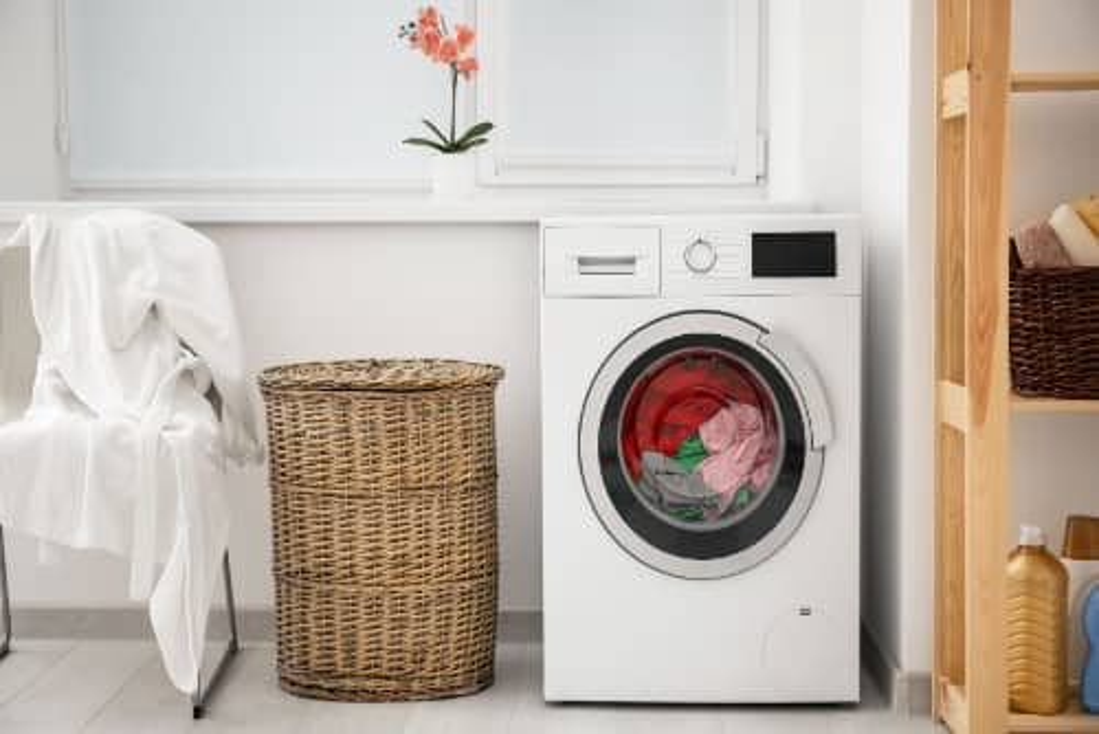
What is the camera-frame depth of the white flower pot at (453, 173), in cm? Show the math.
Edges: (453, 154), (453, 198)
Physical size parallel to the image plane: about 9.2 cm
Size in pixels = 198 - 154 = 44 px
Focal length: about 1680 px
Distance = focal length * physical size / size in pixels = 1680 * 9.2 / 44 = 351.3 cm
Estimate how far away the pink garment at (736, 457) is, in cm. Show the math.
Edges: (731, 401), (731, 499)
Physical size parallel to the image plane: about 16.9 cm
Size in pixels = 499 - 401 = 98 px
Distance = focal length * physical size / size in pixels = 1680 * 16.9 / 98 = 289.7 cm
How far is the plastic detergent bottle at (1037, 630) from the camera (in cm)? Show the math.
Edges: (1036, 525), (1036, 715)
Physical size parallel to the image plane: about 30.3 cm
Size in pixels = 715 - 525 = 190 px
Distance = focal length * physical size / size in pixels = 1680 * 30.3 / 190 = 267.9 cm
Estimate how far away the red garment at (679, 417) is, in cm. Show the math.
Edges: (623, 455), (762, 385)
Physical size parallel to the image plane: about 26.9 cm
Size in pixels = sqrt((762 - 623)^2 + (455 - 385)^2) = 156 px
Distance = focal length * physical size / size in pixels = 1680 * 26.9 / 156 = 289.7 cm
